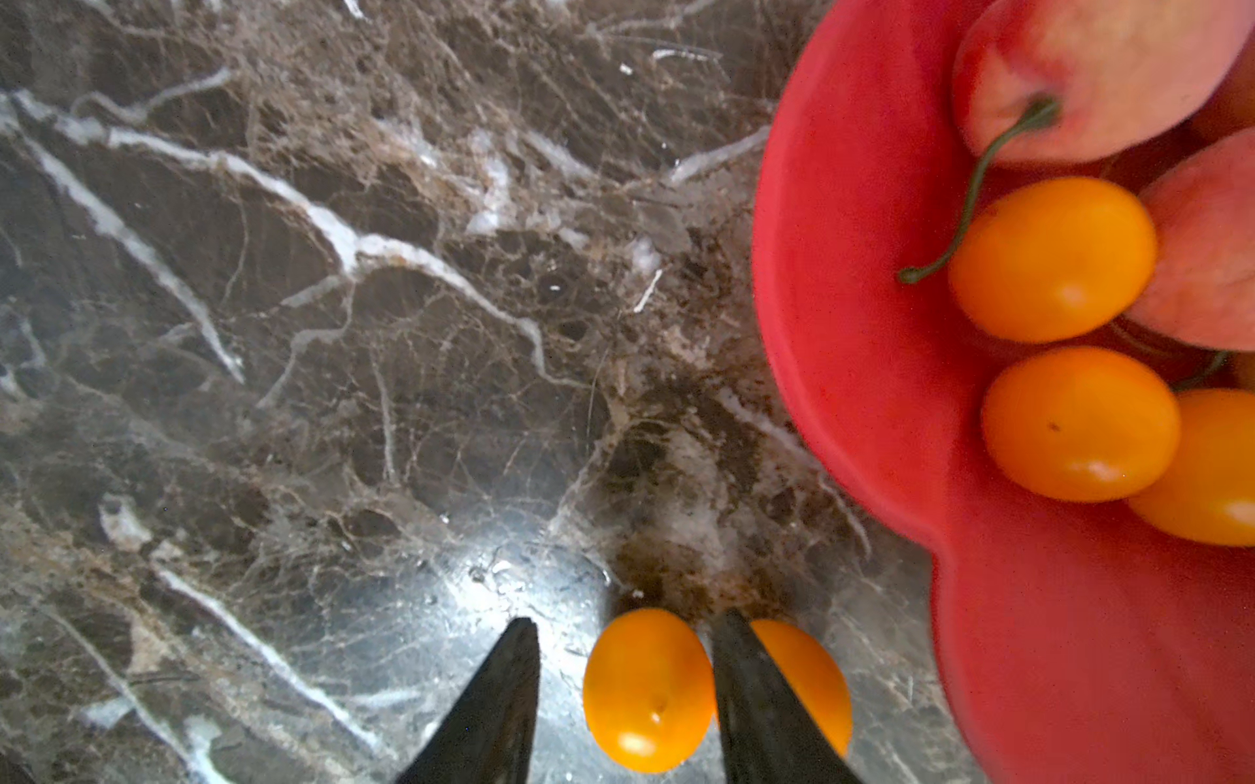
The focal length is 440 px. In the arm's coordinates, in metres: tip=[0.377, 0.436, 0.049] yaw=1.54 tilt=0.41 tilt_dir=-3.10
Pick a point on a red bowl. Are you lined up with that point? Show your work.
Red bowl: pixel (1095, 619)
Going straight down, the gripper lands at: (631, 573)
Gap right in the picture ≈ 0.106 m
Gap up in the picture ≈ 0.003 m
Picture right, in the arm's axes = (cos(yaw), sin(yaw)) = (cos(1.54), sin(1.54)) = (0.031, 1.000)
Picture up, in the arm's axes = (-sin(yaw), cos(yaw)) = (-1.000, 0.031)
Move = gap right · picture right + gap up · picture up = 0.106 · (0.031, 1.000) + 0.003 · (-1.000, 0.031) = (0.000, 0.106) m
Target = tip + move = (0.377, 0.436) + (0.000, 0.106) = (0.377, 0.542) m
Length of the move = √(0.000² + 0.106²) = 0.106 m
Lined up (within 0.02 m)? 0.106 ≥ 0.02, so no
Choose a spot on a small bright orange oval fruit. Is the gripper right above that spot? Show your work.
Small bright orange oval fruit: pixel (1078, 412)
Going straight down, the gripper lands at: (631, 573)
Gap right in the picture ≈ 0.096 m
Gap up in the picture ≈ 0.047 m
Picture right, in the arm's axes = (cos(yaw), sin(yaw)) = (cos(1.54), sin(1.54)) = (0.031, 1.000)
Picture up, in the arm's axes = (-sin(yaw), cos(yaw)) = (-1.000, 0.031)
Move = gap right · picture right + gap up · picture up = 0.096 · (0.031, 1.000) + 0.047 · (-1.000, 0.031) = (-0.044, 0.097) m
Target = tip + move = (0.377, 0.436) + (-0.044, 0.097) = (0.333, 0.533) m
Length of the move = √((-0.044)² + 0.097²) = 0.107 m
Lined up (within 0.02 m)? 0.107 ≥ 0.02, so no
